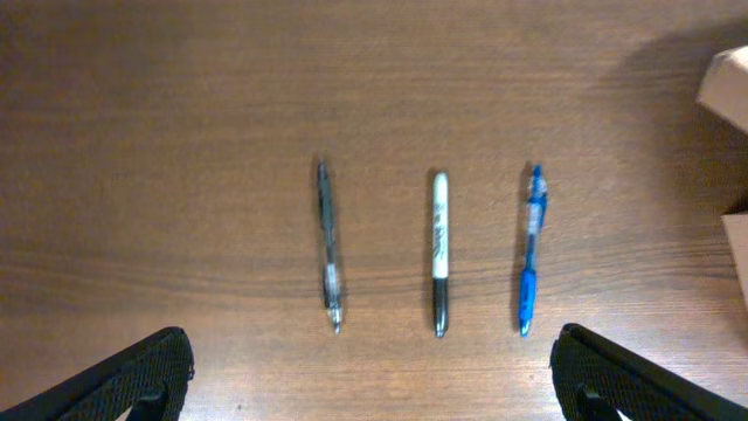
sideways alignment to the blue pen at <539, 187>: 13.8 cm right
sideways alignment to the marker at <440, 268>: 5.4 cm right
